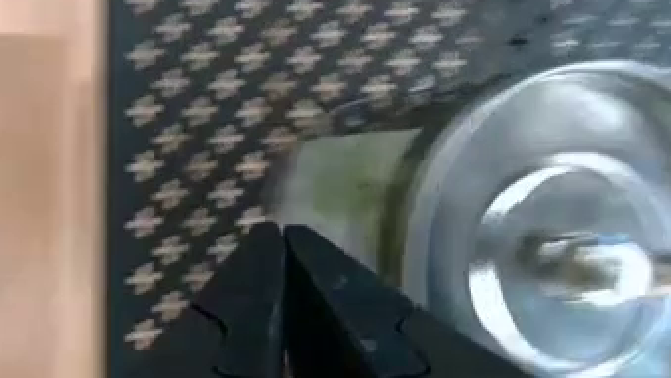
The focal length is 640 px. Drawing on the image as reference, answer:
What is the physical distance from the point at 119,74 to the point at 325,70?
5.9cm

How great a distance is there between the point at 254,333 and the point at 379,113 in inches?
5.24

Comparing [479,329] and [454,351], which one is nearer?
[454,351]

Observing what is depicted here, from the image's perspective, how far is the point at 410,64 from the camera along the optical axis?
196mm

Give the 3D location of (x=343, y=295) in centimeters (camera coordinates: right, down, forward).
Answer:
(0.1, 1.3, 7.9)

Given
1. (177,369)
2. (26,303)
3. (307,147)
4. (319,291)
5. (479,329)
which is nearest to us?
(177,369)

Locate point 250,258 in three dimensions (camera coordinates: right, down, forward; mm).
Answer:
(-12, 9, 89)

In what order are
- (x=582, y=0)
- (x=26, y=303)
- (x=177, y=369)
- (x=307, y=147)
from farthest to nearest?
(x=26, y=303)
(x=582, y=0)
(x=307, y=147)
(x=177, y=369)

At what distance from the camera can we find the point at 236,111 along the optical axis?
0.178m

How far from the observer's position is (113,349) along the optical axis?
0.558 ft

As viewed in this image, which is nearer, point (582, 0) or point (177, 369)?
point (177, 369)

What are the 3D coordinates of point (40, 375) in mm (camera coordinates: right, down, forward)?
(-139, 89, 291)

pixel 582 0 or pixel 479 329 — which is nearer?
pixel 479 329

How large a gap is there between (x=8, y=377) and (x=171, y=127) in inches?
7.45

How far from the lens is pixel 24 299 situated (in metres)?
0.288

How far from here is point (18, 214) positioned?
0.935 feet

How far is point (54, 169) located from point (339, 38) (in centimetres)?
17.2

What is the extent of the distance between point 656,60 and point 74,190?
0.242 metres

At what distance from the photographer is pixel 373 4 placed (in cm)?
19.1

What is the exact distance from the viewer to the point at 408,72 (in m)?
0.196

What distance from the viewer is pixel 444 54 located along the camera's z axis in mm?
200

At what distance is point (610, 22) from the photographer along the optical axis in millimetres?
219

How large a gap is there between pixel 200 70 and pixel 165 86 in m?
0.011
